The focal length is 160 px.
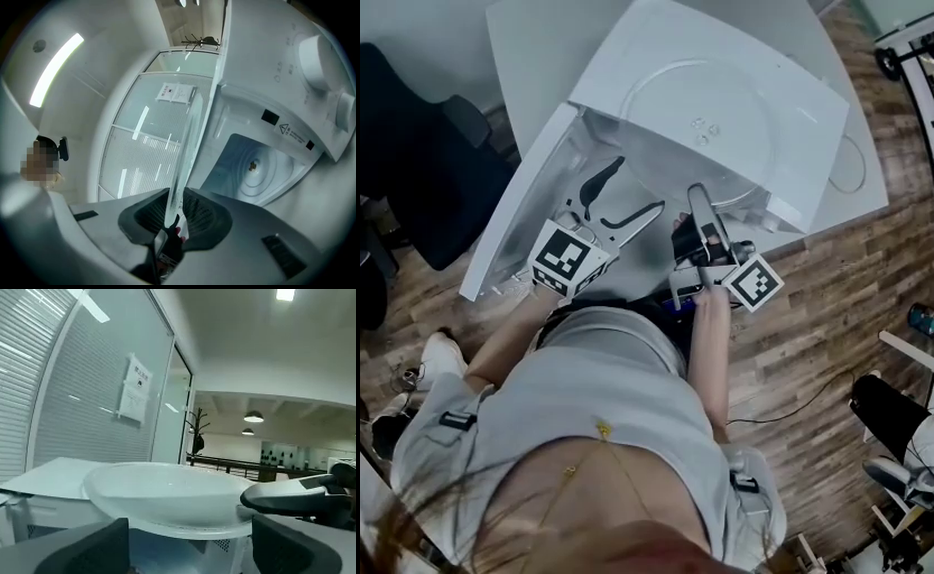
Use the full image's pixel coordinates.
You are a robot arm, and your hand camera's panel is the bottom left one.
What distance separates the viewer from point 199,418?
2.355 meters

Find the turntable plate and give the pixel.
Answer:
(169, 493)

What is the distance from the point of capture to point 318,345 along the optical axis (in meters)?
1.991

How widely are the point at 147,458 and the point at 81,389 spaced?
2.822 ft

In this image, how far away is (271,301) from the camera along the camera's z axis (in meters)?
1.833

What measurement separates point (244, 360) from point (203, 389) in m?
0.840

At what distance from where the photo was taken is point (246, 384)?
91.47 inches

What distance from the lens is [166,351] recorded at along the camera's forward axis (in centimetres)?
160.4

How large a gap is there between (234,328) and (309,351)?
53.73 inches

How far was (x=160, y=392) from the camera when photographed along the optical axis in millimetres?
1608

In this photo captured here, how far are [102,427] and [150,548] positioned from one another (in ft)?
2.652

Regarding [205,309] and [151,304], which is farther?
[205,309]

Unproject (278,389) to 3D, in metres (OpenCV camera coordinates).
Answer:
(1.521, -0.661, 2.146)

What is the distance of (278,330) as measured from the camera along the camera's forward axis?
2261 millimetres

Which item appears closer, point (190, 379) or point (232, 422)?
point (190, 379)

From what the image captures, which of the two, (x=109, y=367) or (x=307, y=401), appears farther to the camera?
(x=307, y=401)

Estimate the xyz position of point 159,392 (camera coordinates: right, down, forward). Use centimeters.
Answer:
(-18.2, -38.7, 158.9)

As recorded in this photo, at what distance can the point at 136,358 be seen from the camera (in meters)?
1.197
